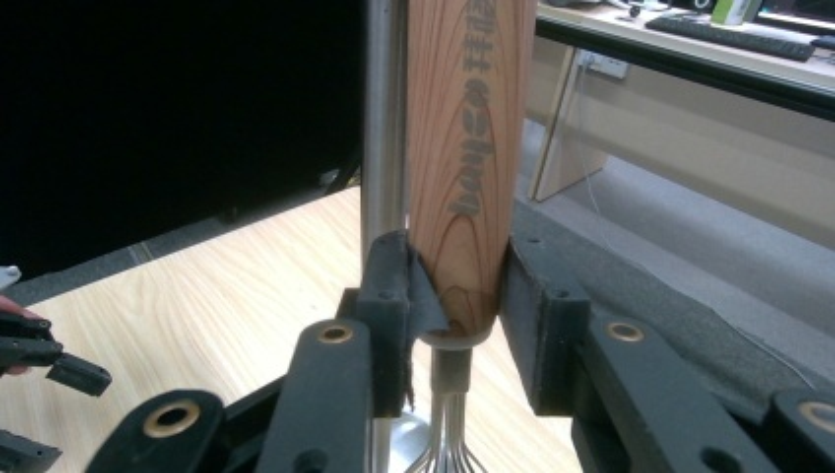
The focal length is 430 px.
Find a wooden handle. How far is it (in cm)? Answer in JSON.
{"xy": [471, 34], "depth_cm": 8.0}
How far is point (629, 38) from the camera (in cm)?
96.5
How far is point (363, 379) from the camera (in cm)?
6.0
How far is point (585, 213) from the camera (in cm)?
185.1
